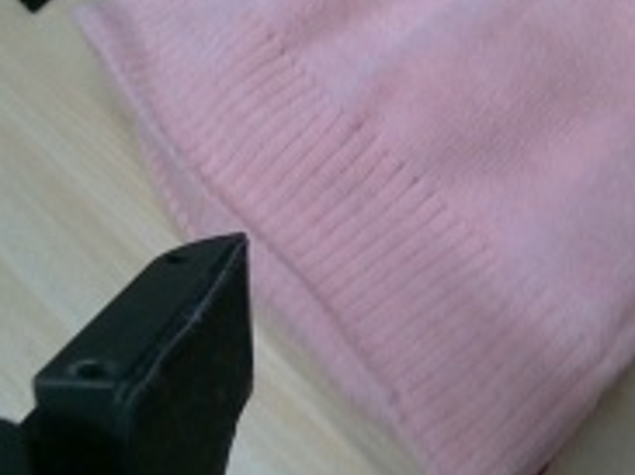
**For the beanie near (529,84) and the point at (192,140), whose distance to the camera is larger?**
point at (192,140)

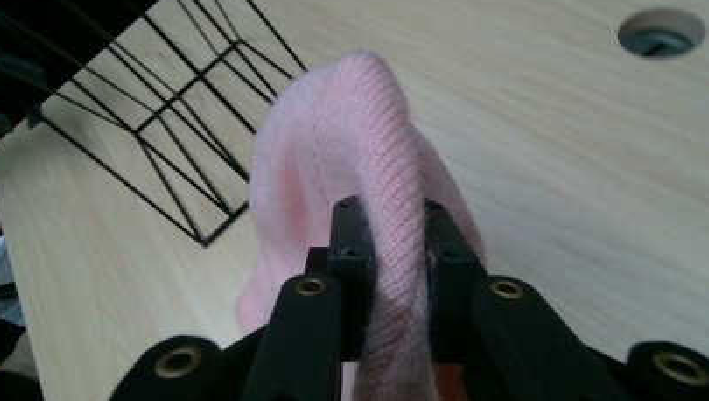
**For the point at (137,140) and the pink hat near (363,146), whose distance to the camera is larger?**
point at (137,140)

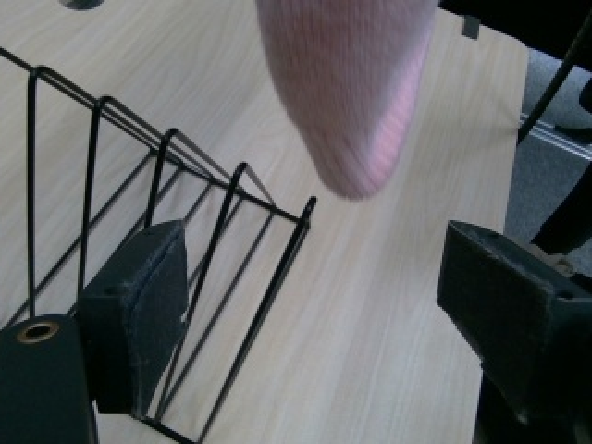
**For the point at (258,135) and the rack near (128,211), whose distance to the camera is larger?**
point at (258,135)

